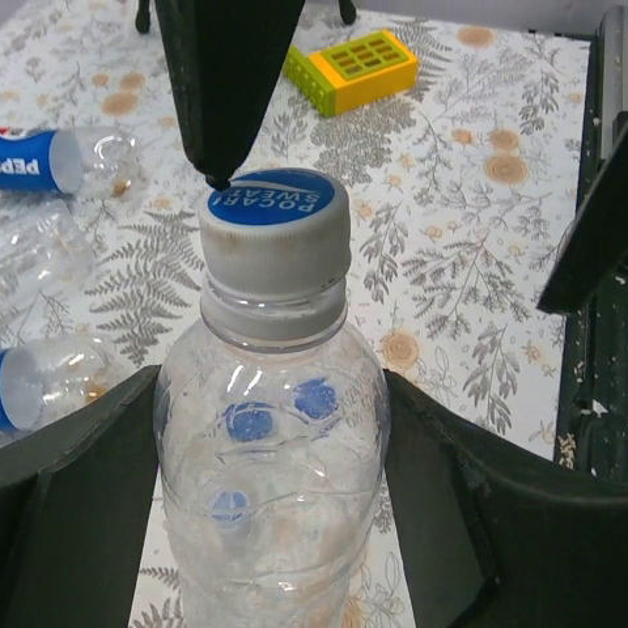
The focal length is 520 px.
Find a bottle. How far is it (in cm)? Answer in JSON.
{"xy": [271, 404], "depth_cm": 10.9}
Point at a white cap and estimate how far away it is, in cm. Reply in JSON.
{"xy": [275, 232], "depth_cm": 8.9}
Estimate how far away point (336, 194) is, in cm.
9.7
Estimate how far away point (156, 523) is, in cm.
33.0
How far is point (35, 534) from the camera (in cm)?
7.0
